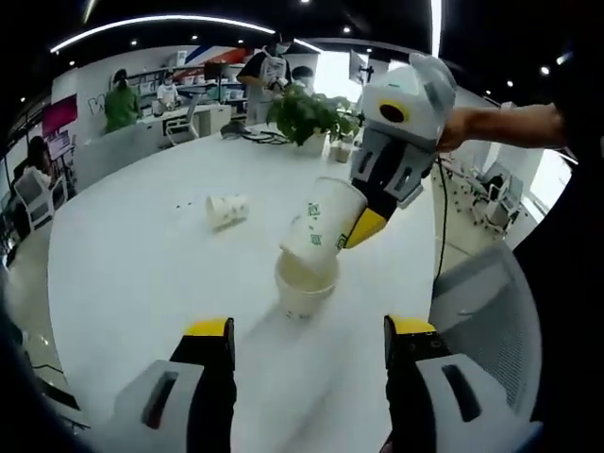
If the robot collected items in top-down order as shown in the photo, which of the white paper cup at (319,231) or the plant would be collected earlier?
the plant
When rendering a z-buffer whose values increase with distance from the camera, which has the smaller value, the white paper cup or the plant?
the white paper cup
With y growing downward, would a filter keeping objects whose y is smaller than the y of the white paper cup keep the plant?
yes
